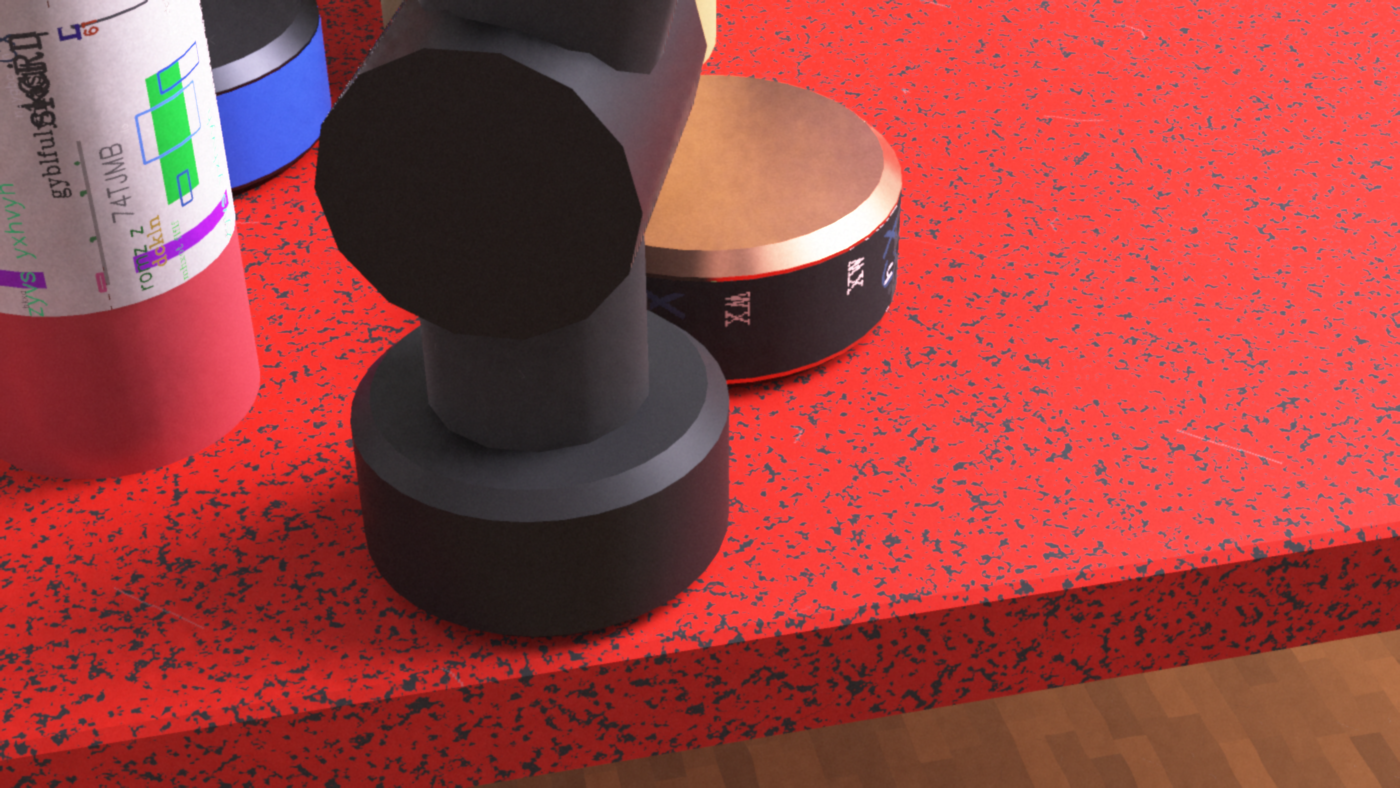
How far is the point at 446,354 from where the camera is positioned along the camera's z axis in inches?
14.73

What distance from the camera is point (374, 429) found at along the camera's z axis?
38.6 cm

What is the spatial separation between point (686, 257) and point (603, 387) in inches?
2.52

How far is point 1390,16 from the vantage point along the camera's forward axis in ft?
1.95

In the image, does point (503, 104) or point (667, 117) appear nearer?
point (503, 104)

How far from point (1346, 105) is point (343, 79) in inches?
10.47

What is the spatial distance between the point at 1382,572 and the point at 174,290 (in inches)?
9.66

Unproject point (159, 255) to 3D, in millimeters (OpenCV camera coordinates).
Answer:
(-104, -27, 409)

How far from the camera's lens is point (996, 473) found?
42.9 centimetres

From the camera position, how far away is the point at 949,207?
51.3 cm

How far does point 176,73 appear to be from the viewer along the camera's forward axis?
0.40 meters

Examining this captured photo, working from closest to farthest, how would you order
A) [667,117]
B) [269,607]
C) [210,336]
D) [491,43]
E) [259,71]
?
[491,43]
[667,117]
[269,607]
[210,336]
[259,71]

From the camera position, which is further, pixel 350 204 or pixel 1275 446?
pixel 1275 446

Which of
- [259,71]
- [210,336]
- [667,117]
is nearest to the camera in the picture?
[667,117]

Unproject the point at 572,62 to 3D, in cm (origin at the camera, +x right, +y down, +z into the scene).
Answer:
(-2.0, -5.2, 32.9)

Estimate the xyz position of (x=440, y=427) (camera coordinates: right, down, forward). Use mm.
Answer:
(-47, 6, 386)

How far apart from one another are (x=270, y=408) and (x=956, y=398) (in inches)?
5.75

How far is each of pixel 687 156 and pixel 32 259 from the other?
0.14m

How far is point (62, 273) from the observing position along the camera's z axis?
40.2 cm

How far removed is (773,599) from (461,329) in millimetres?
86

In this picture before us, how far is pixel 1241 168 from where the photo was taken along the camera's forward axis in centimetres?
52.7

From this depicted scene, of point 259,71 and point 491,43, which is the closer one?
point 491,43

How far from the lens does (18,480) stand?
0.43 m
